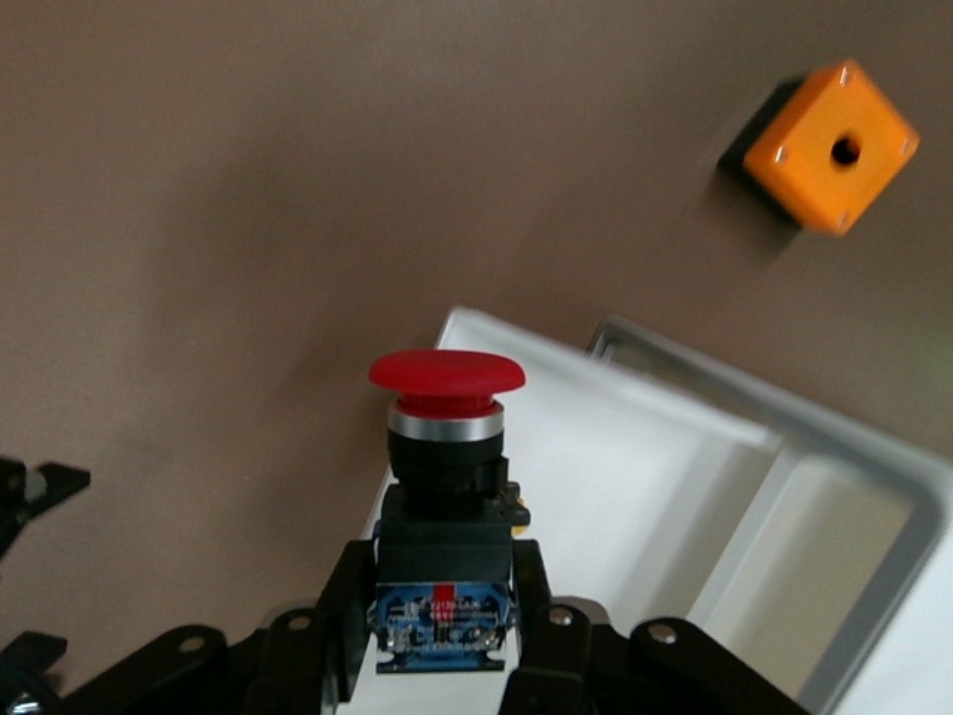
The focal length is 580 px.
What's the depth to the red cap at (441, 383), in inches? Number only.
5.2

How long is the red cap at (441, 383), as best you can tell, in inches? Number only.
1.3

